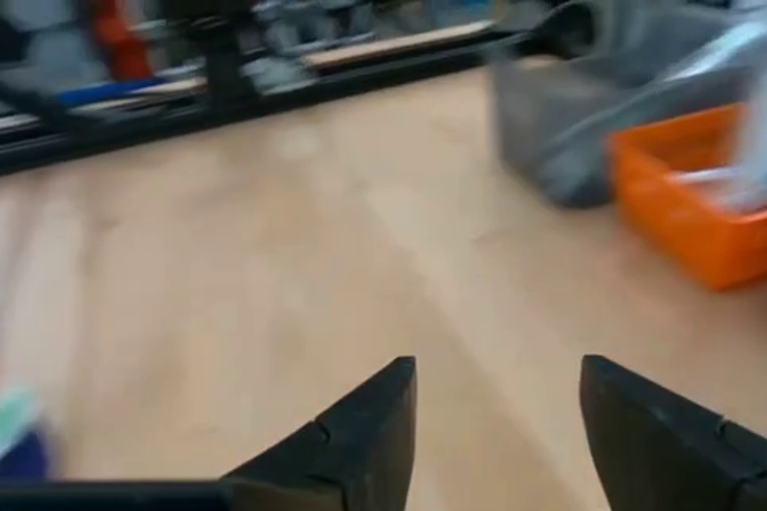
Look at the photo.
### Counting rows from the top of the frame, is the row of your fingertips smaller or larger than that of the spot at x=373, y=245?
larger

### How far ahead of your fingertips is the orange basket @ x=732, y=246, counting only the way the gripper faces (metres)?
0.148 m

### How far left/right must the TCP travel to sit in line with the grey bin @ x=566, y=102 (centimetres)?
6.2 cm to the right

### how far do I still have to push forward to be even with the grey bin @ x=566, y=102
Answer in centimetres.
24.1 cm

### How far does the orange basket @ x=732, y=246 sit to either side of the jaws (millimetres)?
130 mm to the right

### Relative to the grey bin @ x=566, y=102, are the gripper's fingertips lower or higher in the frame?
lower

